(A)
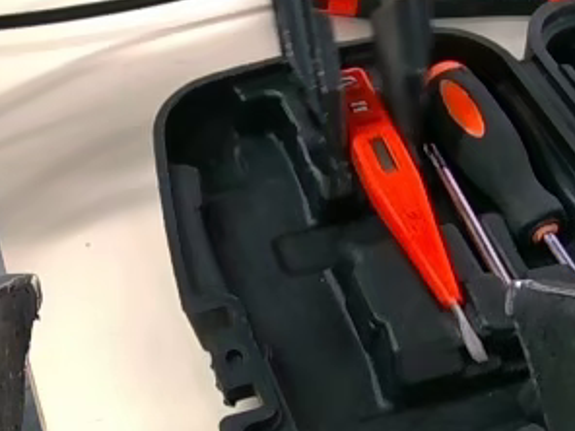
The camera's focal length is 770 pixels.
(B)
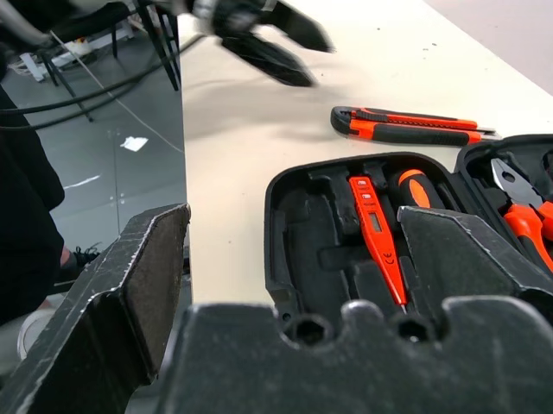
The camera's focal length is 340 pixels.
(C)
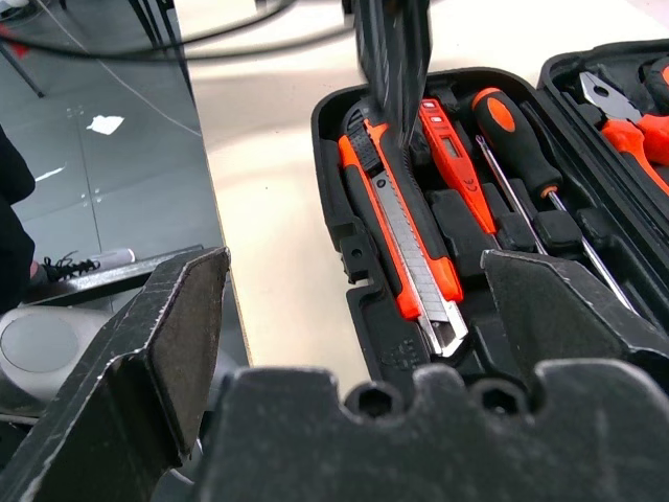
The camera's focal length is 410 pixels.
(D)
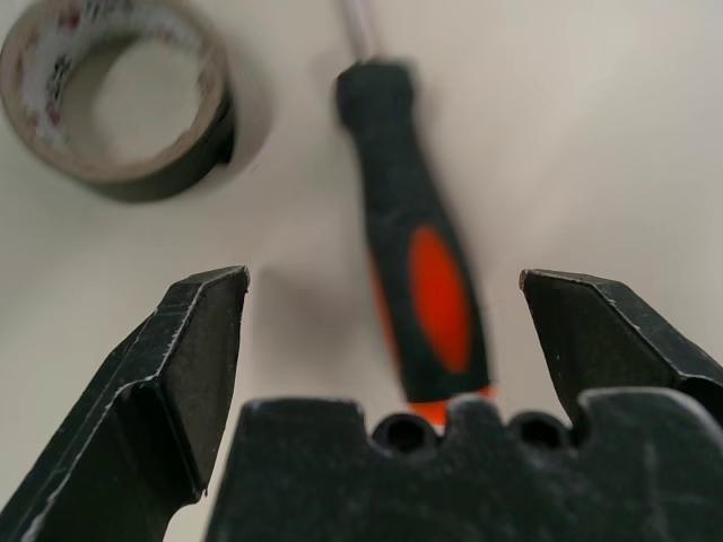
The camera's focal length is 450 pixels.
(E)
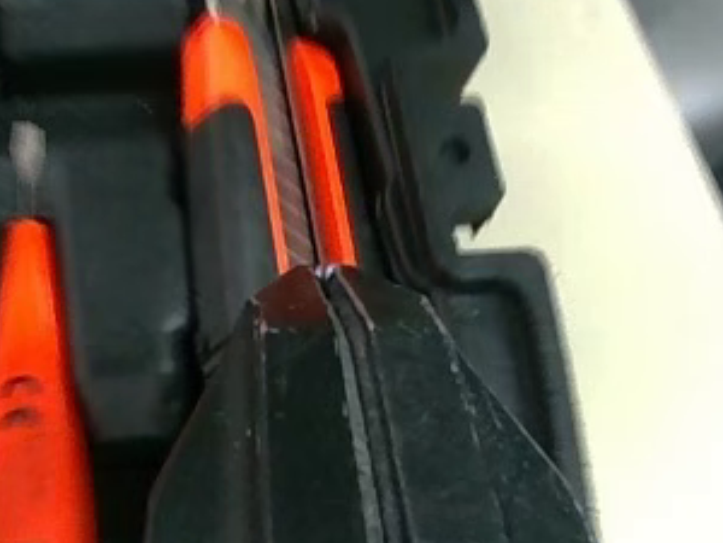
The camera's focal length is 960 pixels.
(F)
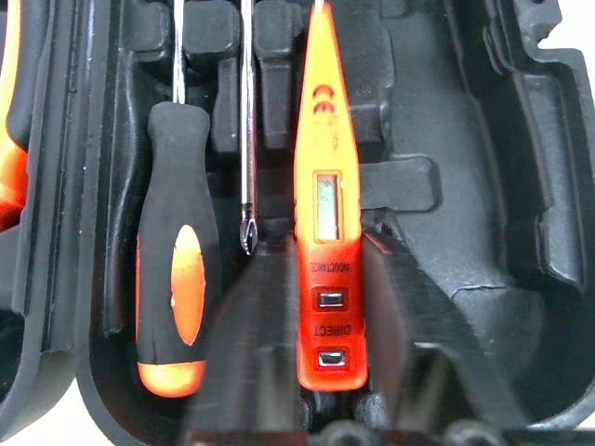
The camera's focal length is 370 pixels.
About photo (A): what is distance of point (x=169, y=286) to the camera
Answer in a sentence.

The distance from the camera to point (x=169, y=286) is 26.1cm.

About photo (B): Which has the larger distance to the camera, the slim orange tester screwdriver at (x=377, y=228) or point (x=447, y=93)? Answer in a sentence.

Of the slim orange tester screwdriver at (x=377, y=228) and point (x=447, y=93), the one with the larger depth is point (x=447, y=93).

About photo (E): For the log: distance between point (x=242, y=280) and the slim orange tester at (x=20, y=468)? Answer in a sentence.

A straight line from point (x=242, y=280) to the slim orange tester at (x=20, y=468) would be 4.2cm long.

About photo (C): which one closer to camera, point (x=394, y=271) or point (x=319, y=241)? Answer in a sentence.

Looking at point (x=394, y=271) and point (x=319, y=241), what sits nearer the lens is point (x=394, y=271).

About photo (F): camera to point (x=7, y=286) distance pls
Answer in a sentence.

Measured from the camera, point (x=7, y=286) is 9.6cm away.

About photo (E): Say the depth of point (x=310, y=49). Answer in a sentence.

Along the camera's viewing axis, point (x=310, y=49) is 16.7cm out.

